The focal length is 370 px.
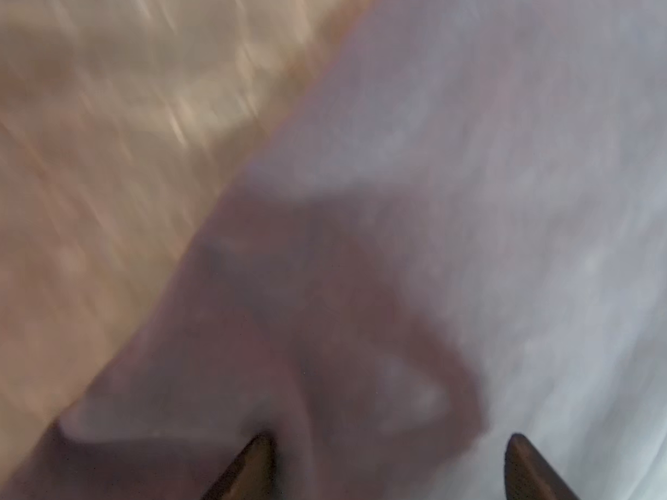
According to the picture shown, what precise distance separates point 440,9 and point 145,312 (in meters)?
0.10

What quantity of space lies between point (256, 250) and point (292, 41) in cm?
5.0

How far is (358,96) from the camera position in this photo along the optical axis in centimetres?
9.7

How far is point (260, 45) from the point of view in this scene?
0.313ft

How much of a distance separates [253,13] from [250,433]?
99mm

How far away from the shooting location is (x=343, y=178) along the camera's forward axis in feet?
0.33

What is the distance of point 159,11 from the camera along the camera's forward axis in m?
0.09

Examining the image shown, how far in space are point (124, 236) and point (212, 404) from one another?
44 millimetres

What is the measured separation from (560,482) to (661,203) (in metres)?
0.08

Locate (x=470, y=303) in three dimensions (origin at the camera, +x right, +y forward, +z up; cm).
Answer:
(3.9, 10.0, -1.4)

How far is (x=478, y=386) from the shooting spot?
0.10m

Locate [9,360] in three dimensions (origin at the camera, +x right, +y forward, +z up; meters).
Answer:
(-0.074, 0.098, -0.024)

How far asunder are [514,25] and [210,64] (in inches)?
3.13

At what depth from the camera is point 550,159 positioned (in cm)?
9.3

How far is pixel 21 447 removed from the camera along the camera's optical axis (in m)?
0.10

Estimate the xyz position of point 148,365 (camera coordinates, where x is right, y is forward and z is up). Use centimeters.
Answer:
(-4.4, 9.8, -2.6)

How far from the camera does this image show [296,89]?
3.80 inches

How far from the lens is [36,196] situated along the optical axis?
3.77 inches
